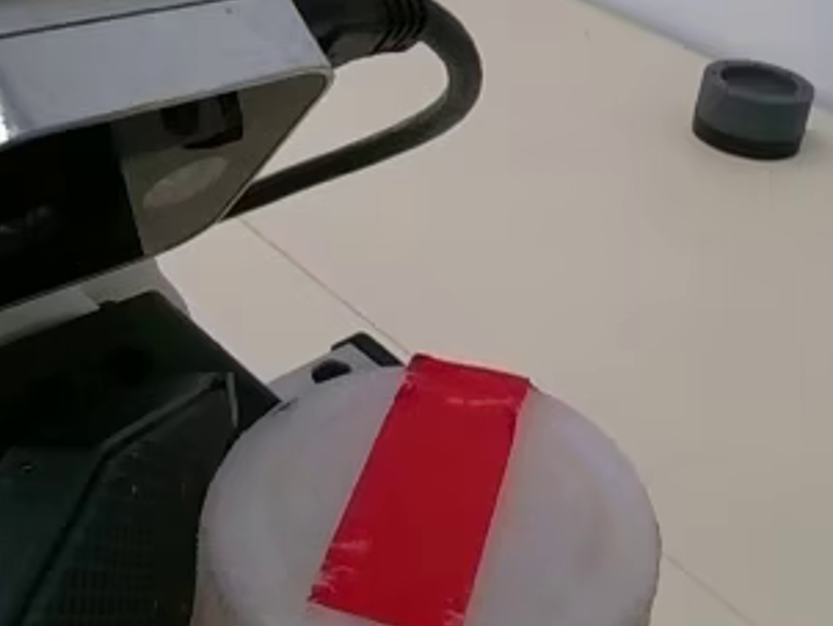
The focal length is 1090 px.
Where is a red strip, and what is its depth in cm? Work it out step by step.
Location: (412, 533)
Edges: (362, 472), (493, 515)
Size in the image = sqrt((493 - 362)**2 + (515 - 472)**2) = 138 px
Physical size ~ 1.2 cm
Distance from the camera = focal length * physical size / size in the image = 1090 * 1.2 / 138 = 9.5 cm
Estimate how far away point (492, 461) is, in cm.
10.0
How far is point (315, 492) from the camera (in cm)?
9.6
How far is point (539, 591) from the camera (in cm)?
9.0
